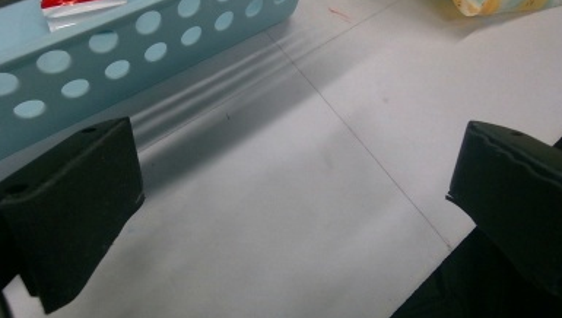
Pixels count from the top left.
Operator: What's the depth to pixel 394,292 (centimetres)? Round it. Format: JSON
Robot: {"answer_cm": 12}
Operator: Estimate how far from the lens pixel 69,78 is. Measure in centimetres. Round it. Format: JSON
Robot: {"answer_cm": 10}
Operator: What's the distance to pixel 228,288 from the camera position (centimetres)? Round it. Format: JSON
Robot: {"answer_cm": 11}
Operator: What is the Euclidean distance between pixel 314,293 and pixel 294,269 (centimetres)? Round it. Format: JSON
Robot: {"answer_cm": 1}
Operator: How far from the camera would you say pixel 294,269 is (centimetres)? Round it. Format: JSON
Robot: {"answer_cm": 12}
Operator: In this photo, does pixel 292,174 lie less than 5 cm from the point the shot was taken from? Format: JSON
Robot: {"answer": false}
